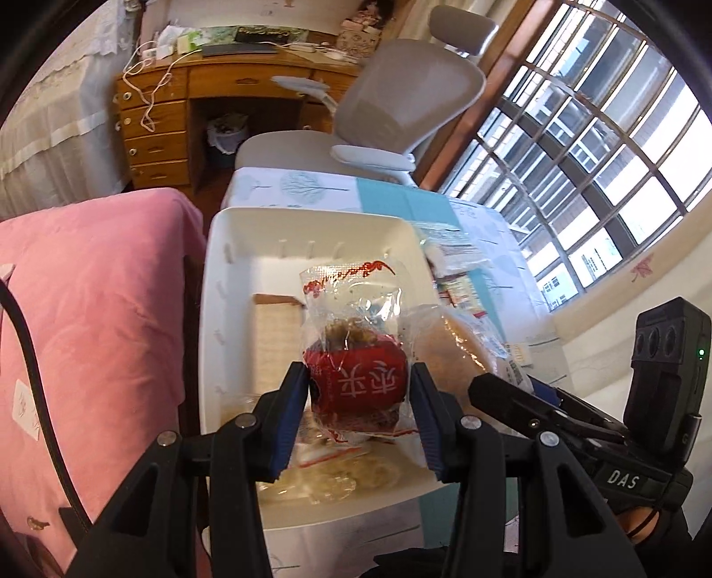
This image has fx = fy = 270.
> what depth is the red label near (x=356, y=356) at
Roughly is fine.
11 centimeters
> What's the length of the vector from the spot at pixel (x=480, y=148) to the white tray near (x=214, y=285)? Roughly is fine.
102 centimeters
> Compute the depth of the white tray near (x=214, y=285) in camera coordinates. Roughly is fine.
25 centimeters
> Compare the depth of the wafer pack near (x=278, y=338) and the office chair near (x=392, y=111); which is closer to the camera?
the wafer pack
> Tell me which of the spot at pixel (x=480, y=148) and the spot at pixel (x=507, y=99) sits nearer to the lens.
the spot at pixel (x=507, y=99)
